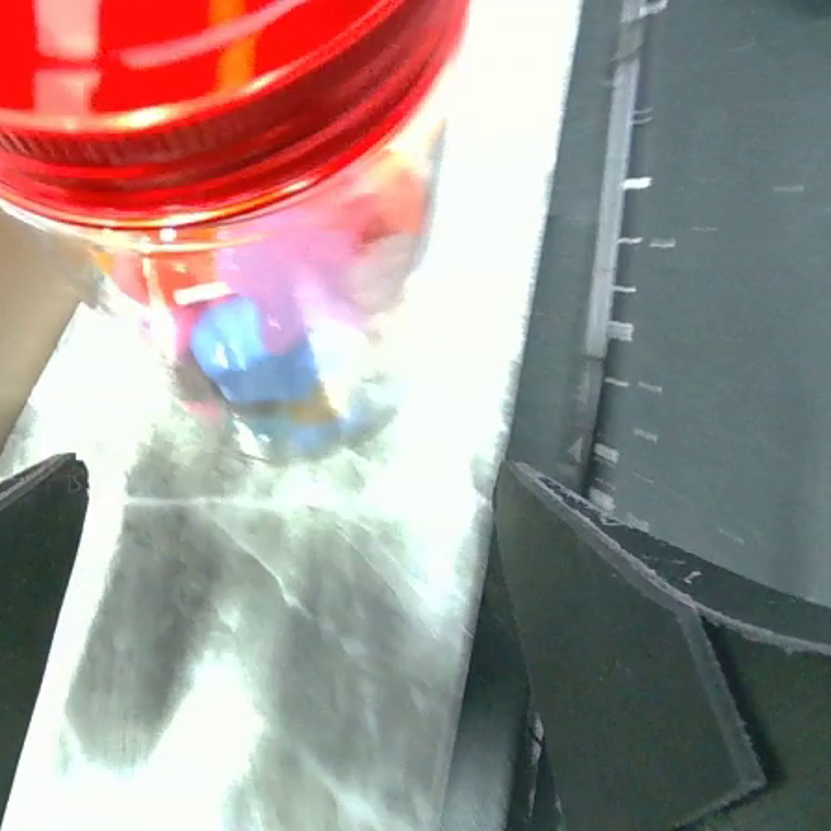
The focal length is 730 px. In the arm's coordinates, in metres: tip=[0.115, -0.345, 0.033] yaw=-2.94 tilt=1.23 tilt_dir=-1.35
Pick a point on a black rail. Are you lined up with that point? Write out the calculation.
Black rail: pixel (729, 312)
Where the gripper would land if it went straight down: (299, 496)
Offset right in the picture ≈ 0.103 m
Offset up in the picture ≈ 0.043 m
Picture right, in the arm's axes = (cos(yaw), sin(yaw)) = (cos(-2.94), sin(-2.94)) = (-0.980, -0.200)
Picture up, in the arm's axes = (-sin(yaw), cos(yaw)) = (0.200, -0.980)
Move = offset right × picture right + offset up × picture up = 0.103 × (-0.980, -0.200) + 0.043 × (0.200, -0.980) = (-0.092, -0.063) m
New position = tip + move = (0.115, -0.345) + (-0.092, -0.063) = (0.023, -0.408) m
Length of the move = √((-0.092)² + (-0.063)²) = 0.112 m
Lined up (within 0.02 m)? 0.112 ≥ 0.02, so no
